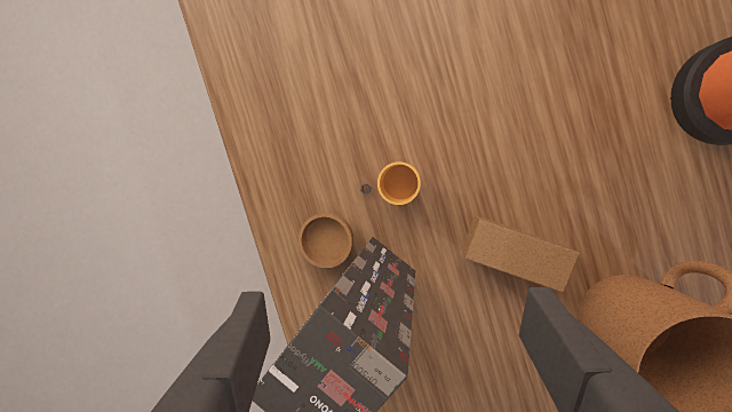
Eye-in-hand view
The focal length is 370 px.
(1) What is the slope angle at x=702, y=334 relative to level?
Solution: 88 deg.
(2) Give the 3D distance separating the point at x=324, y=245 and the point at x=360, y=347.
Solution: 0.21 meters.
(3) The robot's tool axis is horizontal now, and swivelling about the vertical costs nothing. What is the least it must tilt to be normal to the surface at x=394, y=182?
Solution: 90 deg.
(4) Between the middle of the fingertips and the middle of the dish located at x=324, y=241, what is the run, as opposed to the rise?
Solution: 0.09 meters.
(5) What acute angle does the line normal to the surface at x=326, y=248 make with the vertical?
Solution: 0 deg.
